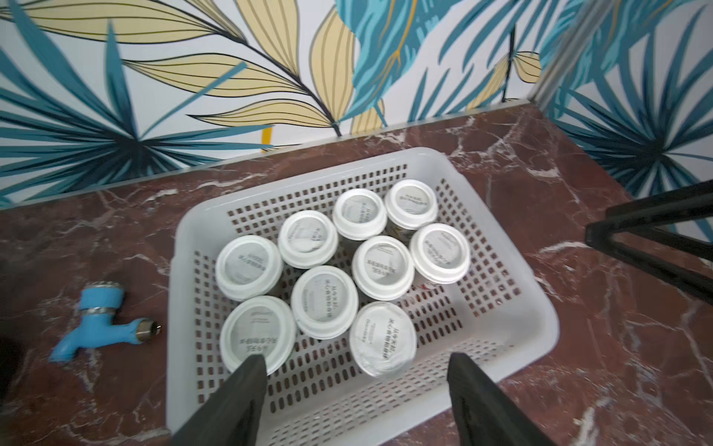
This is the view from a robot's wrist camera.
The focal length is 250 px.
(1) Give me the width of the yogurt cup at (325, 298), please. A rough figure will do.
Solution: Approximately 7 cm
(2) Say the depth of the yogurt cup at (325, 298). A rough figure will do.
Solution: Approximately 27 cm
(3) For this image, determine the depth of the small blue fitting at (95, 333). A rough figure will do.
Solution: Approximately 30 cm
